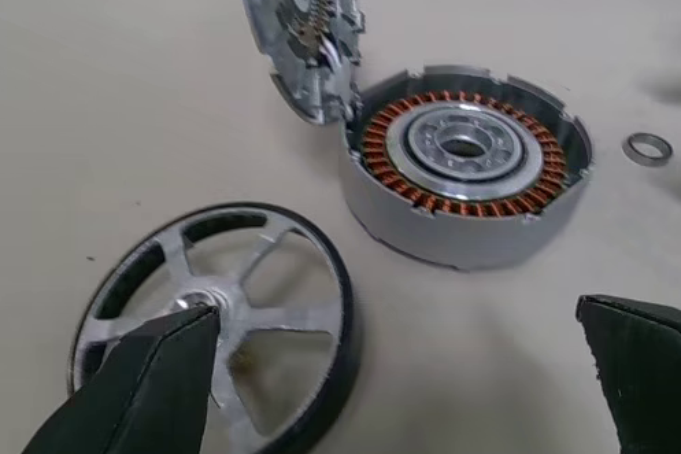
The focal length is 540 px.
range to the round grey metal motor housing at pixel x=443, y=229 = 17.4 cm
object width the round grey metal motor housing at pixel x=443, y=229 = 8.4 cm
